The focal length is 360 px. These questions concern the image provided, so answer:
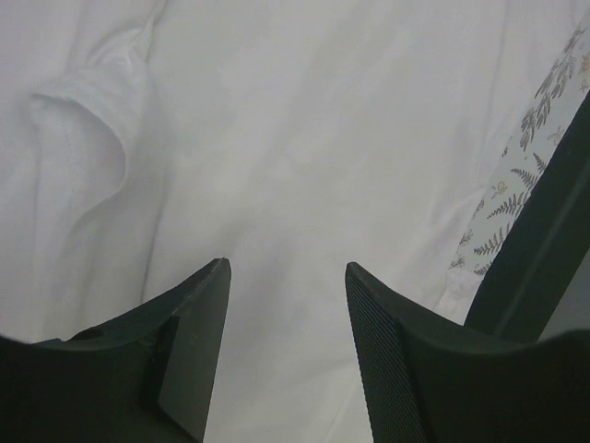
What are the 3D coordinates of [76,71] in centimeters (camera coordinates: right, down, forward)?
(-9.4, -6.8, 16.0)

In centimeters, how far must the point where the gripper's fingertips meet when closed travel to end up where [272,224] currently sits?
6.9

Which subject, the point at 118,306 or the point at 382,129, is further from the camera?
the point at 382,129

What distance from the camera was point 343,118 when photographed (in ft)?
0.72

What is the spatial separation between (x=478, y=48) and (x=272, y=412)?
290mm

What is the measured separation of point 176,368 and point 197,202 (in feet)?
0.39

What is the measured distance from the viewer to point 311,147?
214mm

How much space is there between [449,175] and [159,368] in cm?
24.7

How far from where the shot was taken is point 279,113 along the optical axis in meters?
0.20

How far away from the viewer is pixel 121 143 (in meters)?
0.17

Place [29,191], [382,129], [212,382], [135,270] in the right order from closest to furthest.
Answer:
1. [212,382]
2. [29,191]
3. [135,270]
4. [382,129]

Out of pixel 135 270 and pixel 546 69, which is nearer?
pixel 135 270

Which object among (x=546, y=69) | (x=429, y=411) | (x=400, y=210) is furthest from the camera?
(x=546, y=69)

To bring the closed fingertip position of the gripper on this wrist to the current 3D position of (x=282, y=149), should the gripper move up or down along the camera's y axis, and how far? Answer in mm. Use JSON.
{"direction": "up", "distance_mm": 61}

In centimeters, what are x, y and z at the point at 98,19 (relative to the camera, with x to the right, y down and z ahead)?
(-8.4, -9.1, 15.8)

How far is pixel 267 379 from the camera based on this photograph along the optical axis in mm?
240

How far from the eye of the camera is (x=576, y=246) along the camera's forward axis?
1.168ft

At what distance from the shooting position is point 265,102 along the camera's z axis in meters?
0.20

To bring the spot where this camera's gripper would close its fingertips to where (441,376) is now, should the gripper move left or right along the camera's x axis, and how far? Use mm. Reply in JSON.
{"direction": "right", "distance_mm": 25}

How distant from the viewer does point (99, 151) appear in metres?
0.17

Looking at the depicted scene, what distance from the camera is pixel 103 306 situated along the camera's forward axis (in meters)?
0.19

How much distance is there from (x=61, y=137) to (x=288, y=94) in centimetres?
11.5

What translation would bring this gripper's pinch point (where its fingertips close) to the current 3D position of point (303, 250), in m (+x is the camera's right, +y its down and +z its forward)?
(0.011, -0.002, 0.079)

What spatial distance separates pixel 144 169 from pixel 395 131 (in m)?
0.16

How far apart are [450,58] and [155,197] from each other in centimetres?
21.0

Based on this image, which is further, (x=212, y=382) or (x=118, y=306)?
(x=118, y=306)

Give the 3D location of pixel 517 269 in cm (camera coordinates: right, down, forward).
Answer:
(20.8, 4.1, 32.4)
